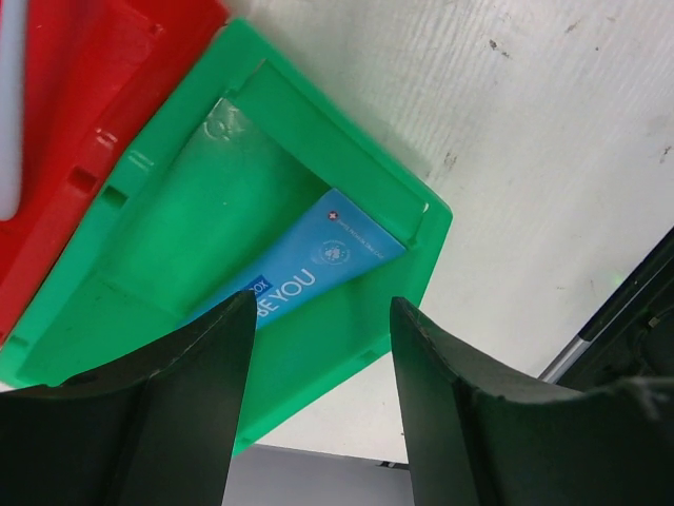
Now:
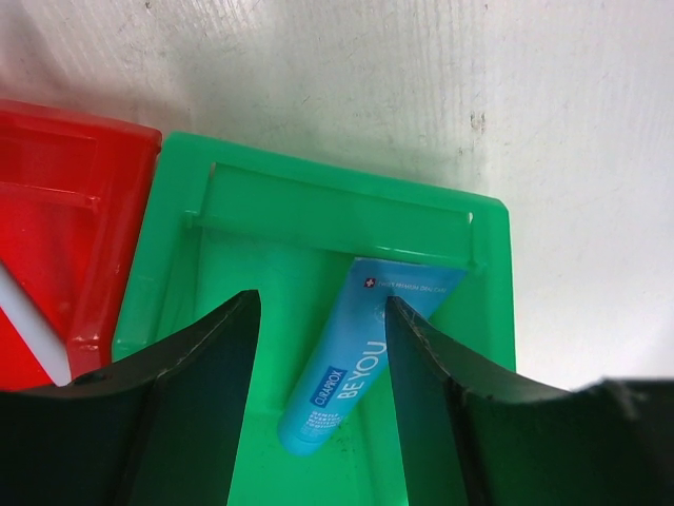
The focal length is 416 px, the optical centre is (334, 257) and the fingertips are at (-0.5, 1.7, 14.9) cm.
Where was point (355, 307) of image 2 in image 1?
[309, 232]
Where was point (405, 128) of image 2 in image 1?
[400, 136]
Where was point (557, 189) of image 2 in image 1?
[476, 240]
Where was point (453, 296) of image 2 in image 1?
[385, 266]
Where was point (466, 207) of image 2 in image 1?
[427, 198]
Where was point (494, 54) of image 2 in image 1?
[484, 118]
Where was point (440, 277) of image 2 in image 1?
[384, 244]
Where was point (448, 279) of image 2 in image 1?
[388, 249]
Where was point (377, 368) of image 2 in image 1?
[297, 298]
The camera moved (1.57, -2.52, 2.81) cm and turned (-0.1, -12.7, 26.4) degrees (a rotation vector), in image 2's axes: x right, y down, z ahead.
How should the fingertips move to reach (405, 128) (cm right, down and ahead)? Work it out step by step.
In image 1: (400, 136)
Lens distortion: small
With the camera's turn undone = (400, 136) rotated by (0.1, 12.7, -26.4) degrees = (430, 91)
Disparity in y = 91 − 128 = -37 px
Pixels from centre = 91 − 257 = -166 px
Depth = (focal length × move down − pixels from centre × move ahead) ÷ disparity = (416 × (-2.52) − (-166) × 2.81) ÷ (-37) = (-1048.32 − (-466.46)) ÷ (-37) = -581.86 ÷ (-37) = 15.7 cm
Right of the camera = (x − centre x) × depth ÷ focal length = (405 − 334) × 15.7 ÷ 416 = 2.7 cm
Down from the camera = (y − centre y) × depth ÷ focal length = (128 − 257) × 15.7 ÷ 416 = -4.9 cm
Offset = (right, down, depth) − fingertips = (2.7, -4.9, 15.7) − (-0.5, 1.7, 14.9) = (3.2, -6.6, 0.8) cm
Would the fingertips close on that exact spot? no
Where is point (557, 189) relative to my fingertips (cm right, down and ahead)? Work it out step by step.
In image 1: (476, 240)
Lens distortion: small
With the camera's turn undone = (476, 240) rotated by (0.1, 12.7, -26.4) degrees = (560, 147)
Disparity in y = 147 − 189 = -42 px
Pixels from centre = 147 − 257 = -110 px
Depth = (focal length × move down − pixels from centre × move ahead) ÷ disparity = (416 × (-2.52) − (-110) × 2.81) ÷ (-42) = (-1048.32 − (-309.1)) ÷ (-42) = -739.22 ÷ (-42) = 17.6 cm
Right of the camera = (x − centre x) × depth ÷ focal length = (557 − 334) × 17.6 ÷ 416 = 9.4 cm
Down from the camera = (y − centre y) × depth ÷ focal length = (189 − 257) × 17.6 ÷ 416 = -2.9 cm
Offset = (right, down, depth) − fingertips = (9.4, -2.9, 17.6) − (-0.5, 1.7, 14.9) = (9.9, -4.6, 2.7) cm
Would the fingertips close on that exact spot? no
